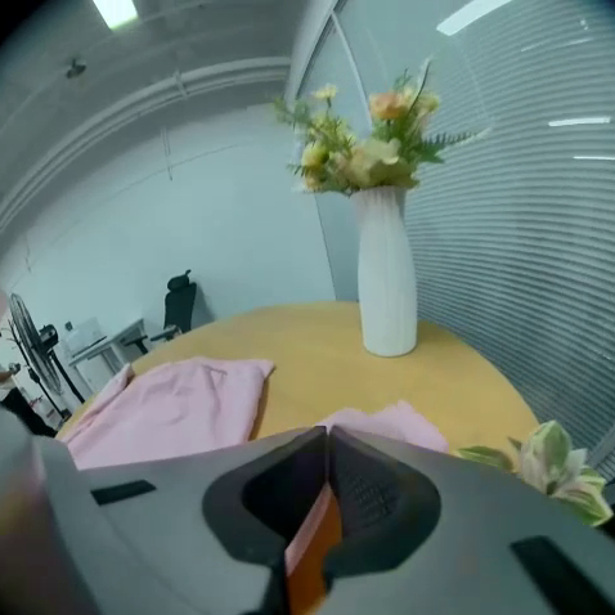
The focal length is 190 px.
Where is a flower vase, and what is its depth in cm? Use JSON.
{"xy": [385, 257], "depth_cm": 23.7}
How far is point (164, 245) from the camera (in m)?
1.508
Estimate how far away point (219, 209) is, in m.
1.548
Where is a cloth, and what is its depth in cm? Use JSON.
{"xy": [194, 405], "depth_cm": 24.6}
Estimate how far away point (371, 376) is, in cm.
26.6
